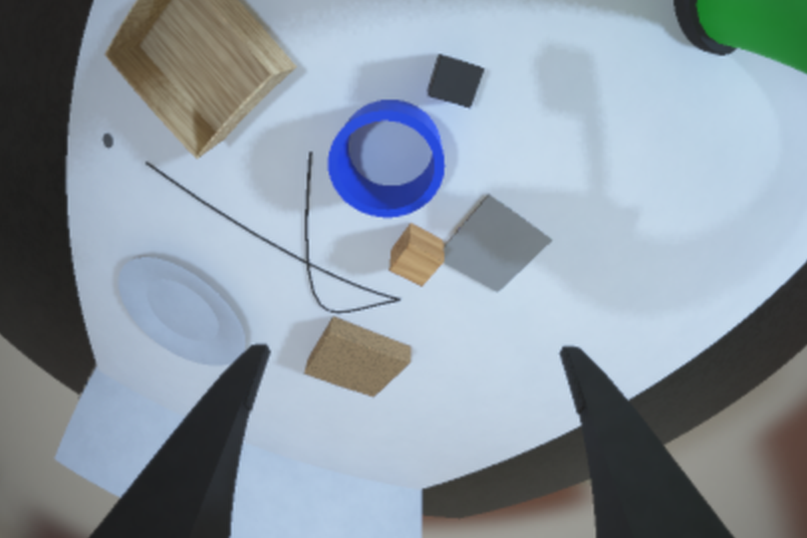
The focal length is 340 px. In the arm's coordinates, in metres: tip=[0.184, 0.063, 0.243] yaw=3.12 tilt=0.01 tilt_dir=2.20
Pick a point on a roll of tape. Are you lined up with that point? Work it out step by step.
Roll of tape: pixel (375, 192)
Spot straight below the gripper: (417, 135)
Gap right in the picture ≈ -0.038 m
Gap up in the picture ≈ -0.047 m
Picture right, in the arm's axes = (cos(yaw), sin(yaw)) = (cos(3.12), sin(3.12)) = (-1.000, 0.022)
Picture up, in the arm's axes = (-sin(yaw), cos(yaw)) = (-0.022, -1.000)
Move = gap right × picture right + gap up × picture up = -0.038 × (-1.000, 0.022) + (-0.047) × (-0.022, -1.000) = (0.039, 0.046) m
Target = tip + move = (0.184, 0.063) + (0.039, 0.046) = (0.223, 0.109) m
Length of the move = √(0.039² + 0.046²) = 0.060 m
Lined up (within 0.02 m)? 0.060 ≥ 0.02, so no
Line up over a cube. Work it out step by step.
Cube: pixel (455, 80)
Spot straight below the gripper: (417, 135)
Gap right in the picture ≈ 0.028 m
Gap up in the picture ≈ 0.056 m
Picture right, in the arm's axes = (cos(yaw), sin(yaw)) = (cos(3.12), sin(3.12)) = (-1.000, 0.022)
Picture up, in the arm's axes = (-sin(yaw), cos(yaw)) = (-0.022, -1.000)
Move = gap right × picture right + gap up × picture up = 0.028 × (-1.000, 0.022) + 0.056 × (-0.022, -1.000) = (-0.029, -0.055) m
Target = tip + move = (0.184, 0.063) + (-0.029, -0.055) = (0.155, 0.008) m
Length of the move = √((-0.029)² + (-0.055)²) = 0.062 m
Already lined up (within 0.02 m)? 0.062 ≥ 0.02, so no
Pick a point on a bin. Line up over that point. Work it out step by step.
Bin: pixel (196, 54)
Spot straight below the gripper: (417, 135)
Gap right in the picture ≈ -0.199 m
Gap up in the picture ≈ 0.104 m
Picture right, in the arm's axes = (cos(yaw), sin(yaw)) = (cos(3.12), sin(3.12)) = (-1.000, 0.022)
Picture up, in the arm's axes = (-sin(yaw), cos(yaw)) = (-0.022, -1.000)
Move = gap right × picture right + gap up × picture up = -0.199 × (-1.000, 0.022) + 0.104 × (-0.022, -1.000) = (0.197, -0.108) m
Target = tip + move = (0.184, 0.063) + (0.197, -0.108) = (0.381, -0.045) m
Length of the move = √(0.197² + (-0.108)²) = 0.225 m
Already lined up (within 0.02 m)? 0.225 ≥ 0.02, so no
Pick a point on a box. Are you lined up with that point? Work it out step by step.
Box: pixel (357, 357)
Spot straight below the gripper: (417, 135)
Gap right in the picture ≈ -0.081 m
Gap up in the picture ≈ -0.279 m
Picture right, in the arm's axes = (cos(yaw), sin(yaw)) = (cos(3.12), sin(3.12)) = (-1.000, 0.022)
Picture up, in the arm's axes = (-sin(yaw), cos(yaw)) = (-0.022, -1.000)
Move = gap right × picture right + gap up × picture up = -0.081 × (-1.000, 0.022) + (-0.279) × (-0.022, -1.000) = (0.087, 0.277) m
Target = tip + move = (0.184, 0.063) + (0.087, 0.277) = (0.271, 0.340) m
Length of the move = √(0.087² + 0.277²) = 0.290 m
Lined up (within 0.02 m)? 0.290 ≥ 0.02, so no
